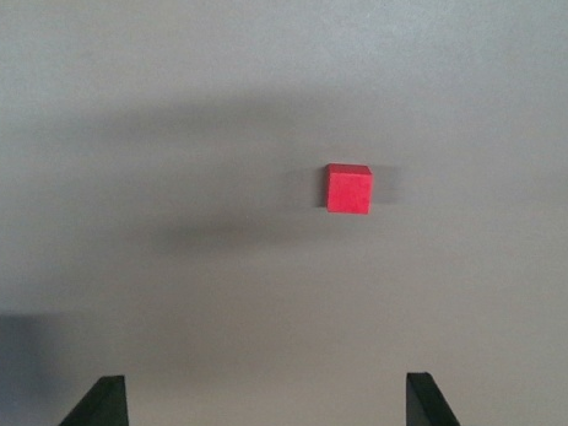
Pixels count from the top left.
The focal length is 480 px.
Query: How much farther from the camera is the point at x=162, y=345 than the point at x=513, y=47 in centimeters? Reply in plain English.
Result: The point at x=162, y=345 sits 10.1 centimetres further back.
